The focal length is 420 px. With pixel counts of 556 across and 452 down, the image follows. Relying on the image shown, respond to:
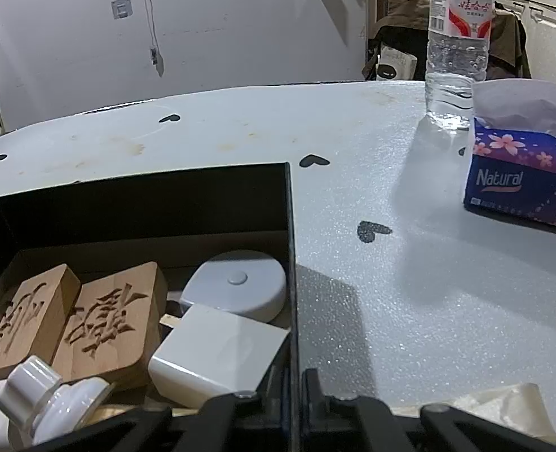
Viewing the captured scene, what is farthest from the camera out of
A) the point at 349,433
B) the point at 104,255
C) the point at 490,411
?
the point at 104,255

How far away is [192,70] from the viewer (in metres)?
1.097

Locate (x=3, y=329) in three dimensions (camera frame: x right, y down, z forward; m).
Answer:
(-0.157, 0.054, 0.196)

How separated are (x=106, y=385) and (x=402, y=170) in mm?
294

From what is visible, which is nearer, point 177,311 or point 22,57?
point 177,311

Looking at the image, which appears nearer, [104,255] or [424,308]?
[424,308]

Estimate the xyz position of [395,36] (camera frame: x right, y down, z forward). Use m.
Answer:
(0.300, -0.508, 1.002)

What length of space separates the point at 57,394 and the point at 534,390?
0.681 ft

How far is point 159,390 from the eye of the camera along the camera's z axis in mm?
166

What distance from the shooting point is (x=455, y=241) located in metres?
0.267

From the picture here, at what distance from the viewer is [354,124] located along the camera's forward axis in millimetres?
443

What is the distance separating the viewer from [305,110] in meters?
0.484

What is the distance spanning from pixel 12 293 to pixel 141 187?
0.112 metres

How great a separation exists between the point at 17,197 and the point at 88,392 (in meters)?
0.156

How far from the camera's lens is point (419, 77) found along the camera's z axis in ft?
3.328

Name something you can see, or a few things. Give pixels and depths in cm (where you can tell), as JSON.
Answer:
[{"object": "round white disc", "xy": [238, 286], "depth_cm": 21.9}, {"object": "white square adapter", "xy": [215, 353], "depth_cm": 16.8}, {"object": "black box", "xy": [285, 232]}]

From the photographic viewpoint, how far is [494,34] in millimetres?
945

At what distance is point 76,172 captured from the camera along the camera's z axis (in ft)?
1.338
